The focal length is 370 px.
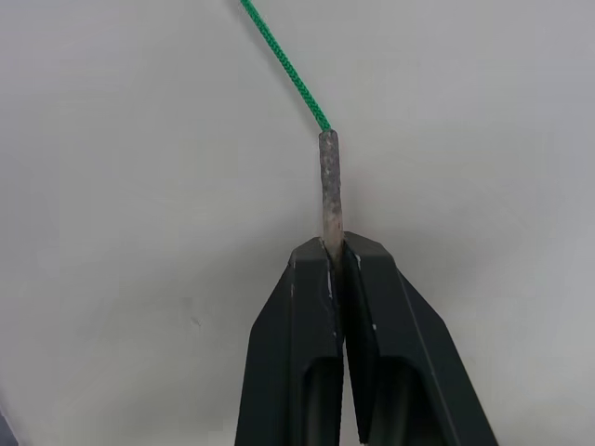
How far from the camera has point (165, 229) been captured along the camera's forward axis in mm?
101

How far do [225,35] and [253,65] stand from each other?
0.44 inches

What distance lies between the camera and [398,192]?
0.337 ft

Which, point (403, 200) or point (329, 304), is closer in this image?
point (329, 304)

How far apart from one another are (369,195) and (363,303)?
0.042m

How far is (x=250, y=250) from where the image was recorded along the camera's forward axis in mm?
103

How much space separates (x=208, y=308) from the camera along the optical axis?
103mm

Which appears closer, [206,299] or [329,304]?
[329,304]

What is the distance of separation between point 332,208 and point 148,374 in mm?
70

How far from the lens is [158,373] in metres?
0.101

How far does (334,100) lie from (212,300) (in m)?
0.065

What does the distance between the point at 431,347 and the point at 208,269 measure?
6.4cm

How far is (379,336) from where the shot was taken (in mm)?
61

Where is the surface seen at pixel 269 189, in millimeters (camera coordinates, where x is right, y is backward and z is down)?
(-8, -101, -9)

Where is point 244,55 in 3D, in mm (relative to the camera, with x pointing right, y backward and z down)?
(-14, -99, -45)

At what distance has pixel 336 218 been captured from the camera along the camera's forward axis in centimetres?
8.7

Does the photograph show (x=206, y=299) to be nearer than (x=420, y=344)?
No

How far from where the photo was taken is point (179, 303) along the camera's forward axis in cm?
10.3

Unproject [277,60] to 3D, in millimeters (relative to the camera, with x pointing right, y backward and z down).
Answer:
(-5, -99, -44)

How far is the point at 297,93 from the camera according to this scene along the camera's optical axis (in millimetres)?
99
